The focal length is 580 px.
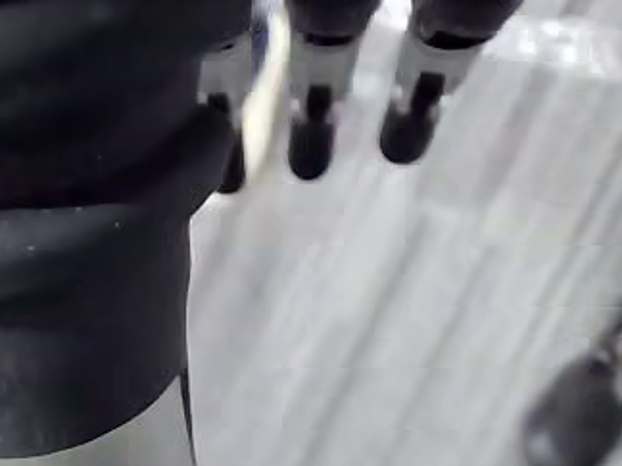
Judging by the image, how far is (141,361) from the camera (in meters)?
0.072

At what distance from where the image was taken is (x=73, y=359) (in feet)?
0.218

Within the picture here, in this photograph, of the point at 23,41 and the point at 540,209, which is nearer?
the point at 23,41

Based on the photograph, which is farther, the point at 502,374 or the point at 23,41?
the point at 502,374

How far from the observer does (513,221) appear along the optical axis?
24.43 inches

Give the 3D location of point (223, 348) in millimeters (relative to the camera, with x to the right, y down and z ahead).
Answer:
(-105, 137, 689)

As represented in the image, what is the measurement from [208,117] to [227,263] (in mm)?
654

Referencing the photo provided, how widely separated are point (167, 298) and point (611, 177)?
619 mm

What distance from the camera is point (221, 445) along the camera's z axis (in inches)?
26.05

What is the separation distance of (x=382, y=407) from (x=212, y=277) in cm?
25.5

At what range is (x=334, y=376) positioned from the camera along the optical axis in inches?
25.20

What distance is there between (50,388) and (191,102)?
0.124 feet

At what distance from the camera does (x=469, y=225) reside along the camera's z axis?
0.634 metres

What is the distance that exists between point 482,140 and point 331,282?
22.6 centimetres

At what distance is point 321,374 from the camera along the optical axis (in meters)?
0.646

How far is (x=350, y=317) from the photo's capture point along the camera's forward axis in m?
0.650

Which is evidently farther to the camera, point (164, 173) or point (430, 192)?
point (430, 192)

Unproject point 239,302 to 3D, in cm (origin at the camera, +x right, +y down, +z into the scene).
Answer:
(-8.7, 8.3, 69.7)

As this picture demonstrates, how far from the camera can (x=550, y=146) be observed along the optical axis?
24.68 inches

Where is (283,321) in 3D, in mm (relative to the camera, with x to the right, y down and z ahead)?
(-33, 102, 674)

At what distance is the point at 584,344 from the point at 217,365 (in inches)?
15.32
